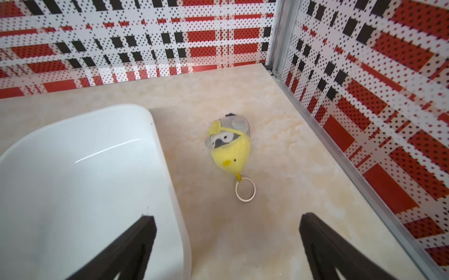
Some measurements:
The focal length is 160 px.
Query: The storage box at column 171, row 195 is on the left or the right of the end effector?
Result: left
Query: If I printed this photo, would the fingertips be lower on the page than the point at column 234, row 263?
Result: no
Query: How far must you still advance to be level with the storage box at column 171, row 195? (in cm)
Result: roughly 4.8 cm
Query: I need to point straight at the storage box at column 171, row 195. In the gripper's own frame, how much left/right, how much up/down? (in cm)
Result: left by 5.2 cm, down by 2.5 cm
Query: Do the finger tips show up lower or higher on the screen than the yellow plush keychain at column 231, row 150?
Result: lower
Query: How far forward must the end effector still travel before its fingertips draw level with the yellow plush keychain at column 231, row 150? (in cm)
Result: roughly 11.3 cm
